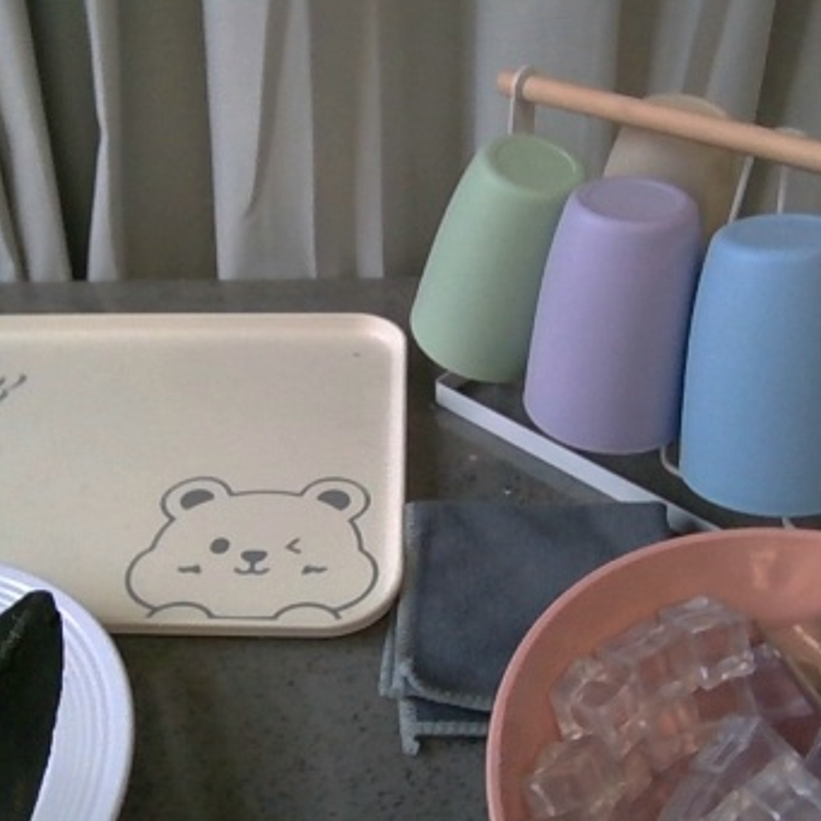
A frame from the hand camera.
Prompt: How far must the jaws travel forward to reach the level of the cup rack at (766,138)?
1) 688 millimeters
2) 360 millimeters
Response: 2) 360 millimeters

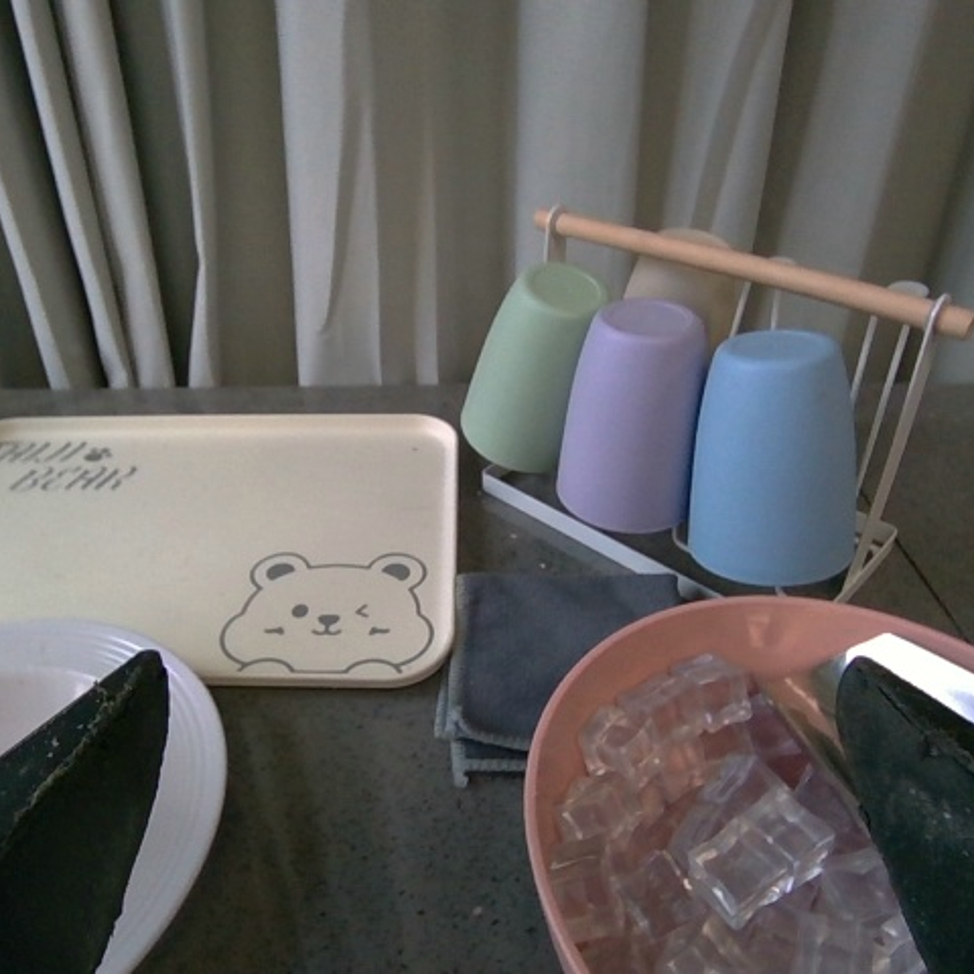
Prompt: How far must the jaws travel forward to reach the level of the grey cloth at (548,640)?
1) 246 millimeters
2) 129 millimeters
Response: 1) 246 millimeters

